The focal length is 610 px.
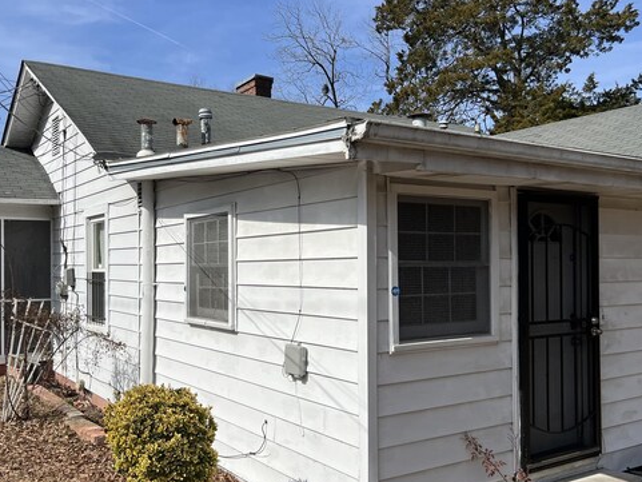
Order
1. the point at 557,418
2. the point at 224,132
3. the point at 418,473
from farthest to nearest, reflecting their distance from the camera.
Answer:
the point at 224,132 > the point at 557,418 > the point at 418,473

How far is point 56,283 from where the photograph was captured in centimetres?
940

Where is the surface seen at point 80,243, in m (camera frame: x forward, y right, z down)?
(8.62, -3.48, 0.04)

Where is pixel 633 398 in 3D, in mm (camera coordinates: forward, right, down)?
(5483, 2738, 1389)

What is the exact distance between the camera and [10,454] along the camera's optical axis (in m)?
5.63

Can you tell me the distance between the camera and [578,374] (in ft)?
17.0

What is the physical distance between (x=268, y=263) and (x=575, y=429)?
292 centimetres

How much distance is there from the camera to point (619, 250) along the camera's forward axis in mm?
5553

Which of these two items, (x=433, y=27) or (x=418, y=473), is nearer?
(x=418, y=473)

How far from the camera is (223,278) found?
542 centimetres

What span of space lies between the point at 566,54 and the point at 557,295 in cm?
2229

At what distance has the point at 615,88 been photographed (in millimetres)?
24570

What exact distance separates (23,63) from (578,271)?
8.57 m

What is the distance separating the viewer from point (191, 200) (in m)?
5.88

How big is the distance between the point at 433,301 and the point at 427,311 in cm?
9

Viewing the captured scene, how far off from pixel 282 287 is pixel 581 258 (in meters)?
2.60

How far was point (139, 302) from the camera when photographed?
6794mm

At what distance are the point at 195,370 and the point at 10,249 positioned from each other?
5235 mm

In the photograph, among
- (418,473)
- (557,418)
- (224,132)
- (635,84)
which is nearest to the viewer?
(418,473)

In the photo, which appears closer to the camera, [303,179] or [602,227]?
[303,179]

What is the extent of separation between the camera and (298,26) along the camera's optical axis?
27226 mm

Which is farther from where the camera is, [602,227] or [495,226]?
[602,227]

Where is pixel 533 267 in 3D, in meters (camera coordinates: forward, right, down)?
(4.97, 1.69, 0.22)
